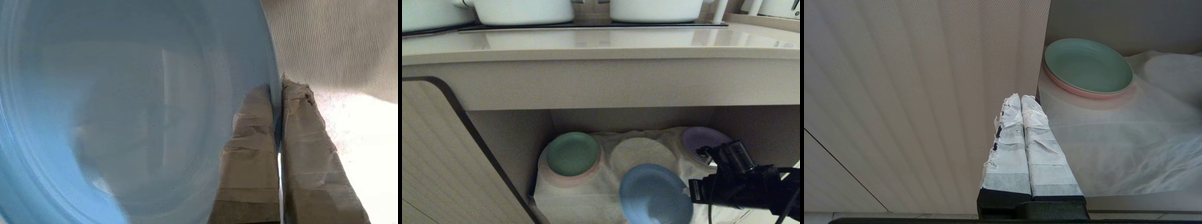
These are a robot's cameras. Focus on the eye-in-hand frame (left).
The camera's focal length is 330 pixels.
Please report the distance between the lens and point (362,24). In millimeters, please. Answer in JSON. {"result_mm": 153}
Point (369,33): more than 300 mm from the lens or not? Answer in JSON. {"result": false}
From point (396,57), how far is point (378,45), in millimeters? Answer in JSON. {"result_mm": 13}
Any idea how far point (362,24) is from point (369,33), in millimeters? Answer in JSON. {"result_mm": 6}
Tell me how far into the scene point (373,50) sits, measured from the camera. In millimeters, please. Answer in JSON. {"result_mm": 160}
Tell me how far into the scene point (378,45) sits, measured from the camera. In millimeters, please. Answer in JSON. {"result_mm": 158}
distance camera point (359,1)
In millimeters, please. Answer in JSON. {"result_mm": 145}
